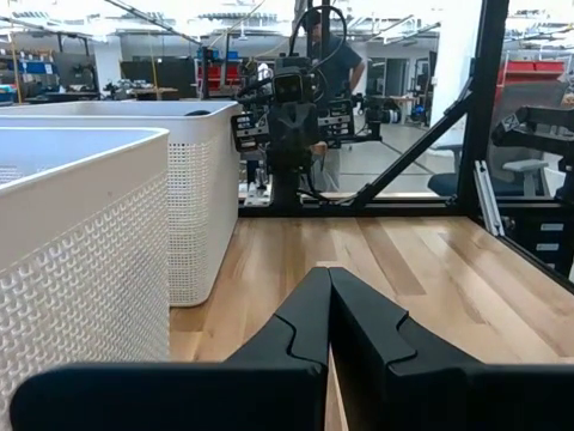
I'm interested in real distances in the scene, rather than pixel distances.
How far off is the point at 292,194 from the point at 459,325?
410 millimetres

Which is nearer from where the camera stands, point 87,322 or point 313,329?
point 313,329

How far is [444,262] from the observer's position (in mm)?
568

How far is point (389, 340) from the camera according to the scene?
64 mm

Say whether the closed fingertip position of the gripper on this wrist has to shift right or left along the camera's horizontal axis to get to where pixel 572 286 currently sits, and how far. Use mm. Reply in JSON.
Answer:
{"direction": "right", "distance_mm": 361}

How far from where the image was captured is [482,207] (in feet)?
2.38

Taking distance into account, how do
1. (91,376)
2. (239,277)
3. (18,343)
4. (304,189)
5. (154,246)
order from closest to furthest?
(91,376) → (18,343) → (154,246) → (239,277) → (304,189)

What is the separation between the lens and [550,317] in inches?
16.92

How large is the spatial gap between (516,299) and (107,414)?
53.2cm

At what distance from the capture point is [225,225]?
0.57m

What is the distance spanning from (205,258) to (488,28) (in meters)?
0.61

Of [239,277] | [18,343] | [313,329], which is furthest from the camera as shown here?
[239,277]

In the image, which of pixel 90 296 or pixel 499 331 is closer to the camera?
pixel 90 296

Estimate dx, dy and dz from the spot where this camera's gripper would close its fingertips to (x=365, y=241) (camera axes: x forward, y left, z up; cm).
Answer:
(53.4, -11.8, -2.3)

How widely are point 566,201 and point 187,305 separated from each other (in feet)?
2.54

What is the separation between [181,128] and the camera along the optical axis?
37.5cm

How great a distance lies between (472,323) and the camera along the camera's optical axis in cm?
42.4

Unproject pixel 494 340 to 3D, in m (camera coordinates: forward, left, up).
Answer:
(0.395, -0.217, -0.131)

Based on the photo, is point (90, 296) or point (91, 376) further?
point (90, 296)

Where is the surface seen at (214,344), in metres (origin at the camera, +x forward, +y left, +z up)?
(0.398, 0.074, -0.132)

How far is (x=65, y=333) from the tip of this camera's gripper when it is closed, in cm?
10.4

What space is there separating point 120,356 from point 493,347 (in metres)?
0.36

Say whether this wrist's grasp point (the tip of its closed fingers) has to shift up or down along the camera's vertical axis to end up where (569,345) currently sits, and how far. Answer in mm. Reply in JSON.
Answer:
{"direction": "down", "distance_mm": 113}

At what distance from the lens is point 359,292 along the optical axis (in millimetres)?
86

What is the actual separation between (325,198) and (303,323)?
0.71 m

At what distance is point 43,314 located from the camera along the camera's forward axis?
0.431 ft

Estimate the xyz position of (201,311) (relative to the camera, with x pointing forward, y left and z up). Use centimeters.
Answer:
(45.1, 9.9, -11.2)
